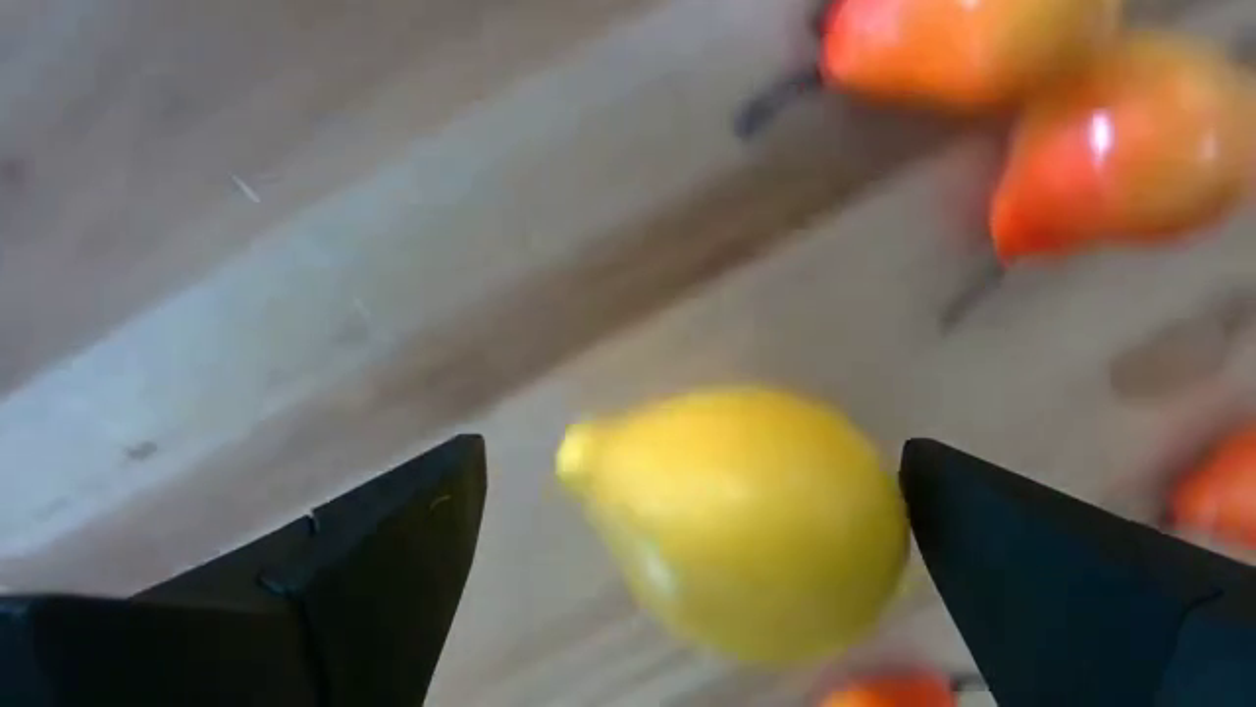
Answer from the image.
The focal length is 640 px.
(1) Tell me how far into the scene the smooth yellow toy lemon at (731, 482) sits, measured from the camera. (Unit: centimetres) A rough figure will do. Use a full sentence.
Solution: The smooth yellow toy lemon at (731, 482) has a depth from the camera of 9cm.
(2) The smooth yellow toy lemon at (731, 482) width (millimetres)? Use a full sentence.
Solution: The smooth yellow toy lemon at (731, 482) measures 42mm across.
